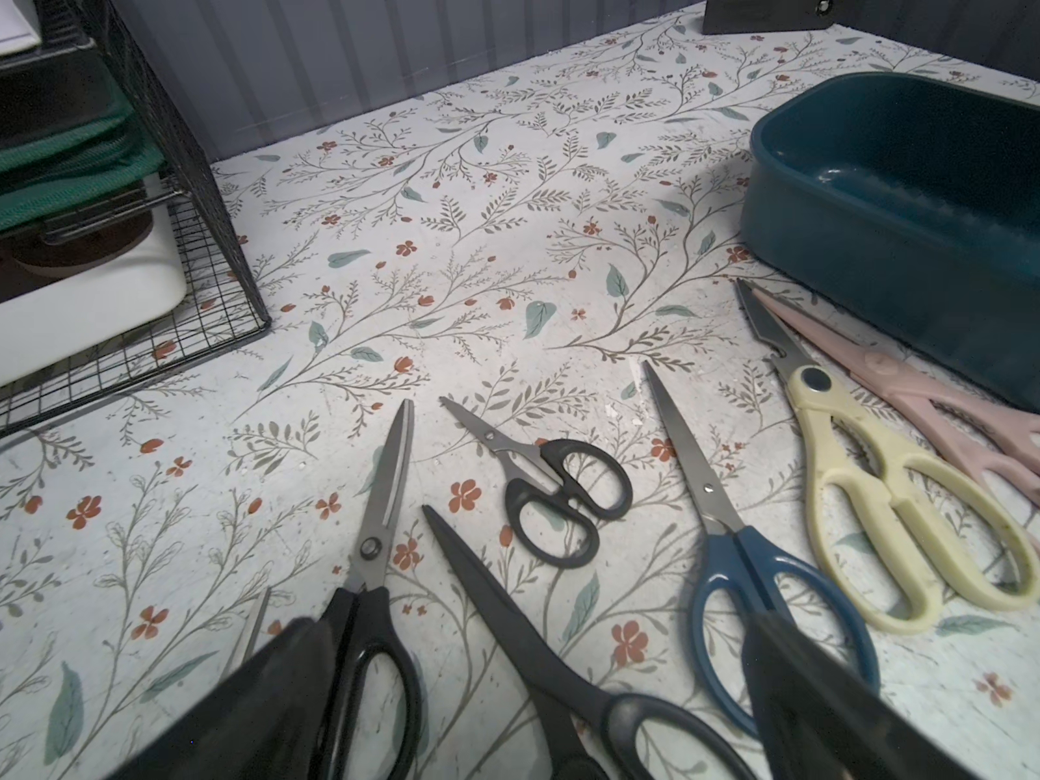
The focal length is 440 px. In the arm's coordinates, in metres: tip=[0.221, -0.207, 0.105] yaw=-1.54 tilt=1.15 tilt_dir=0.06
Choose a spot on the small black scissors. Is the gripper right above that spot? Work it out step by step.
Small black scissors: pixel (547, 456)
Going straight down, the gripper lands at: (549, 690)
Error right in the picture ≈ 0.002 m
Error up in the picture ≈ 0.095 m
Picture right, in the arm's axes = (cos(yaw), sin(yaw)) = (cos(-1.54), sin(-1.54)) = (0.031, -1.000)
Picture up, in the arm's axes = (-sin(yaw), cos(yaw)) = (1.000, 0.031)
Move = error right × picture right + error up × picture up = 0.002 × (0.031, -1.000) + 0.095 × (1.000, 0.031) = (0.095, 0.001) m
New position = tip + move = (0.221, -0.207) + (0.095, 0.001) = (0.316, -0.206) m
Length of the move = √(0.095² + 0.001²) = 0.095 m
Lined up (within 0.02 m)? 0.095 ≥ 0.02, so no
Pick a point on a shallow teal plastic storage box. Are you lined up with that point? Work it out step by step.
Shallow teal plastic storage box: pixel (959, 209)
Going straight down, the gripper lands at: (549, 690)
Error right in the picture ≈ 0.295 m
Error up in the picture ≈ 0.260 m
Picture right, in the arm's axes = (cos(yaw), sin(yaw)) = (cos(-1.54), sin(-1.54)) = (0.031, -1.000)
Picture up, in the arm's axes = (-sin(yaw), cos(yaw)) = (1.000, 0.031)
Move = error right × picture right + error up × picture up = 0.295 × (0.031, -1.000) + 0.260 × (1.000, 0.031) = (0.269, -0.287) m
New position = tip + move = (0.221, -0.207) + (0.269, -0.287) = (0.490, -0.494) m
Length of the move = √(0.269² + (-0.287)²) = 0.393 m
Lined up (within 0.02 m)? 0.393 ≥ 0.02, so no
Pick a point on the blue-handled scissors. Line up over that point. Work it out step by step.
Blue-handled scissors: pixel (742, 564)
Going straight down, the gripper lands at: (549, 690)
Error right in the picture ≈ 0.083 m
Error up in the picture ≈ 0.041 m
Picture right, in the arm's axes = (cos(yaw), sin(yaw)) = (cos(-1.54), sin(-1.54)) = (0.031, -1.000)
Picture up, in the arm's axes = (-sin(yaw), cos(yaw)) = (1.000, 0.031)
Move = error right × picture right + error up × picture up = 0.083 × (0.031, -1.000) + 0.041 × (1.000, 0.031) = (0.044, -0.082) m
New position = tip + move = (0.221, -0.207) + (0.044, -0.082) = (0.265, -0.289) m
Length of the move = √(0.044² + (-0.082)²) = 0.093 m
Lined up to begin with (within 0.02 m)? 0.093 ≥ 0.02, so no
